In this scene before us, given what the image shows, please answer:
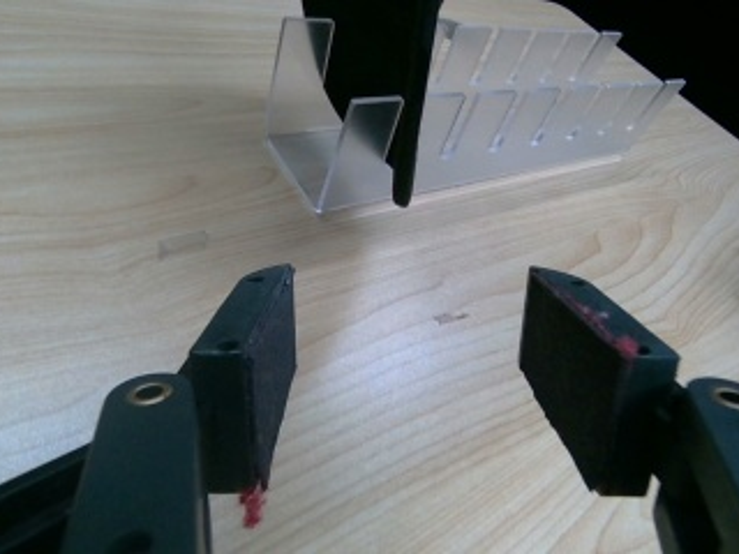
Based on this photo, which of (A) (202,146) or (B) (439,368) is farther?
(A) (202,146)

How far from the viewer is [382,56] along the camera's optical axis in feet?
0.735

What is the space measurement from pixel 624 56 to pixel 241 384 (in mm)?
662

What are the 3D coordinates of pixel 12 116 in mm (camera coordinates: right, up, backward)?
(-169, 76, -233)

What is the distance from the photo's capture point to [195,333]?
193mm

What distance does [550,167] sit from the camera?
35.9 cm

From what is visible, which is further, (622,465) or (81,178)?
(81,178)

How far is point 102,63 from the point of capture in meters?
0.279

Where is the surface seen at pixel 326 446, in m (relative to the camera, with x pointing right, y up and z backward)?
(-0.016, -0.062, -0.182)

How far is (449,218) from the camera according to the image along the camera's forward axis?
28.7 cm

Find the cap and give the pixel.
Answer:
[375, 70]

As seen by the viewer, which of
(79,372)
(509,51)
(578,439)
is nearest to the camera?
(578,439)

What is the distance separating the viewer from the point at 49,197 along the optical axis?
21.0 centimetres

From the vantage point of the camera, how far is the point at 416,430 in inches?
7.76

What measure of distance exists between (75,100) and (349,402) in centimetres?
20.8

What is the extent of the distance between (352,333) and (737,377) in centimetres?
22.4

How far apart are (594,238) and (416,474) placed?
210 millimetres

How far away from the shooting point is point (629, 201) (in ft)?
1.202
